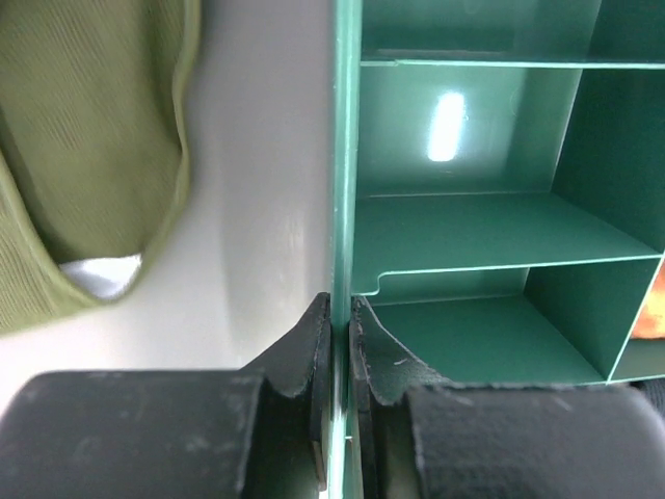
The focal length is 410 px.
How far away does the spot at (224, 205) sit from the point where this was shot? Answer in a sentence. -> From where the picture was taken, the spot at (224, 205) is about 17.7cm away.
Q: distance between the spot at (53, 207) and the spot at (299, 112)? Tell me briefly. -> The spot at (53, 207) and the spot at (299, 112) are 10.8cm apart.
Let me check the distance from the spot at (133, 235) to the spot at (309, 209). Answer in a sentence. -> The vector from the spot at (133, 235) to the spot at (309, 209) has a length of 7.7cm.
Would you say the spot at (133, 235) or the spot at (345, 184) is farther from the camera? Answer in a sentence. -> Of the two, the spot at (133, 235) and the spot at (345, 184), the farther is the spot at (133, 235).
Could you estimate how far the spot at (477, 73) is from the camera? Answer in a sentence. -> Looking through the camera, the spot at (477, 73) is about 16.5cm away.
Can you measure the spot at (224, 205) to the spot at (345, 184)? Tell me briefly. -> Straight-line distance, the spot at (224, 205) to the spot at (345, 184): 9.7cm.
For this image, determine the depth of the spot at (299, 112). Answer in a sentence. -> Judging by eye, the spot at (299, 112) is 16.4cm from the camera.
